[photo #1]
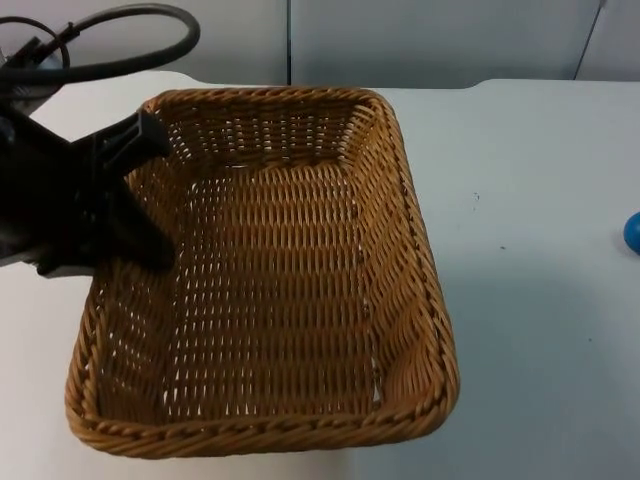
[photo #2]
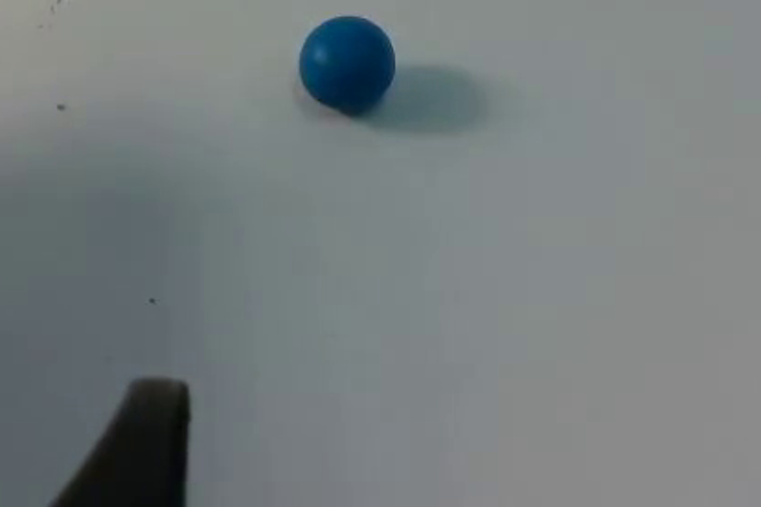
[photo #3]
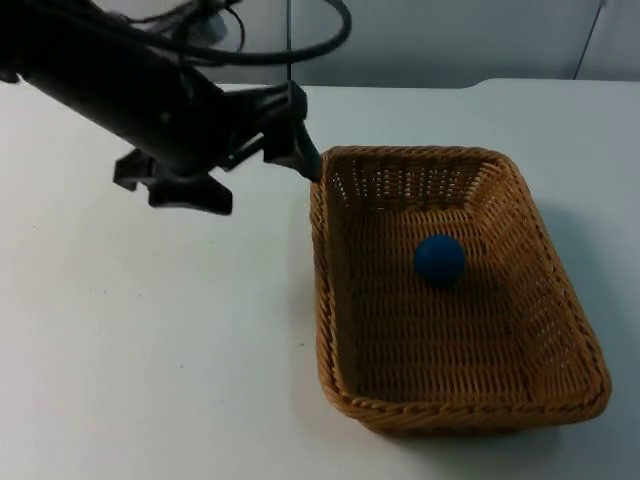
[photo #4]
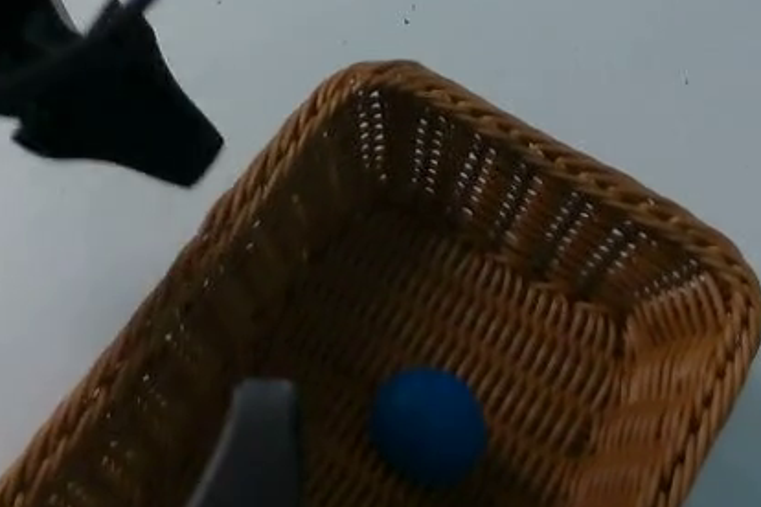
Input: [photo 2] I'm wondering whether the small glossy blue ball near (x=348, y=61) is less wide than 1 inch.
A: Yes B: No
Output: B
